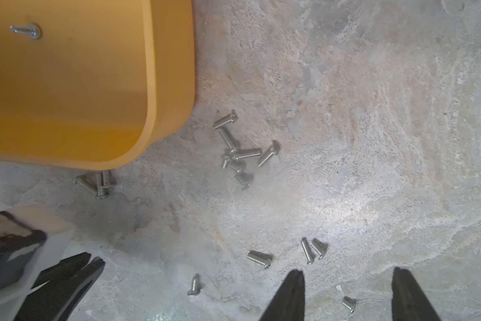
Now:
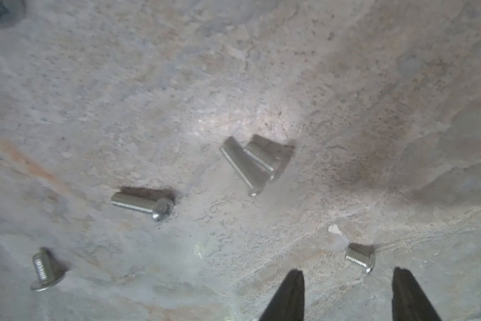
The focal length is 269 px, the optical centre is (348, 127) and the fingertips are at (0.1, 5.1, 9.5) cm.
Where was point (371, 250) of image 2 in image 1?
[354, 301]
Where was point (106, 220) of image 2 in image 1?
[236, 265]
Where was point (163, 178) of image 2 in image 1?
[271, 249]
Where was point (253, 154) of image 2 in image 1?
[313, 245]
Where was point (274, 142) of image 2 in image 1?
[322, 242]
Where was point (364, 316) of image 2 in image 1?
out of view
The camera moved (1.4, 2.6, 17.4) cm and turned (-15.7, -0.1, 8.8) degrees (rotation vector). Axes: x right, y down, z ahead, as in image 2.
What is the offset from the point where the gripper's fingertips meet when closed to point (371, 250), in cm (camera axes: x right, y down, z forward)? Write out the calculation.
Match in image 1: (354, 301)
Lens distortion: small, but non-square pixels can throw off triangulation
Depth ~ 12.9 cm
Right of the camera ~ 1.1 cm
Down from the camera ~ 5.5 cm
From the fingertips = (right, down, depth) - fingertips = (1.1, 5.5, 12.9) - (0.1, 5.1, 9.5) = (1.0, 0.4, 3.4) cm
Between the fingers? no
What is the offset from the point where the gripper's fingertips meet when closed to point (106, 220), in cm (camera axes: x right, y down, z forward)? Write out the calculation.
Match in image 1: (236, 265)
Lens distortion: small
Without the rotation = (236, 265) rotated by (15.7, 0.1, -8.8) degrees = (262, 195)
Disparity in x = 262 - 106 = 156 px
Pixels from centre = 262 - 348 = -86 px
Depth = (focal length * move right - pixels from centre * move ahead) / disparity = (269 * 1.4 - (-86) * 17.4) / 156 = (376.6 - (-1496.4)) / 156 = 1873 / 156 = 12.0 cm
Right of the camera ~ -10.8 cm
Down from the camera ~ 3.9 cm
From the fingertips = (right, down, depth) - fingertips = (-10.8, 3.9, 12.0) - (0.1, 5.1, 9.5) = (-10.9, -1.2, 2.5) cm
Between the fingers? no
